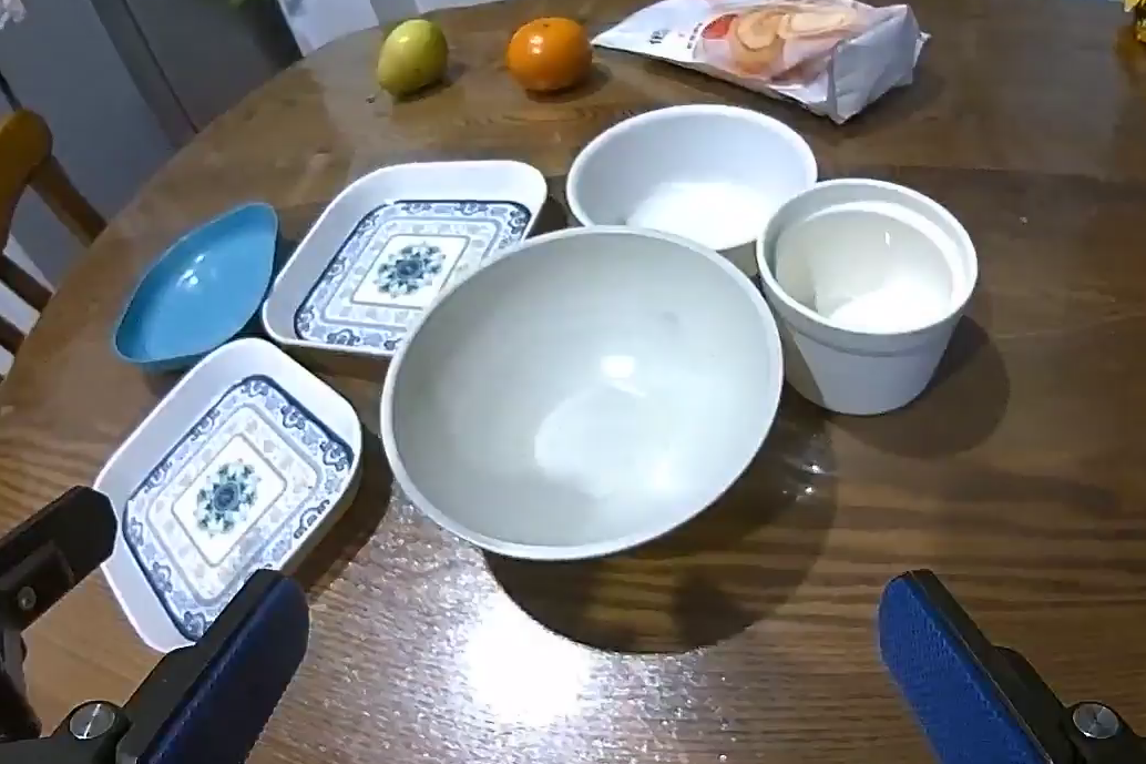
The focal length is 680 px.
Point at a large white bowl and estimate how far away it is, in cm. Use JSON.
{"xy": [579, 395], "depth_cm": 28.8}
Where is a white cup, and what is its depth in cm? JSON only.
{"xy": [868, 271], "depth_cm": 26.9}
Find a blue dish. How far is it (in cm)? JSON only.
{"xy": [203, 291], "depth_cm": 40.6}
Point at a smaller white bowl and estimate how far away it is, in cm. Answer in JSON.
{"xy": [696, 170], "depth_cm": 35.3}
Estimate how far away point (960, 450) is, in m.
0.25
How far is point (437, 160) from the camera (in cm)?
44.6
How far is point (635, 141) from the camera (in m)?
0.34
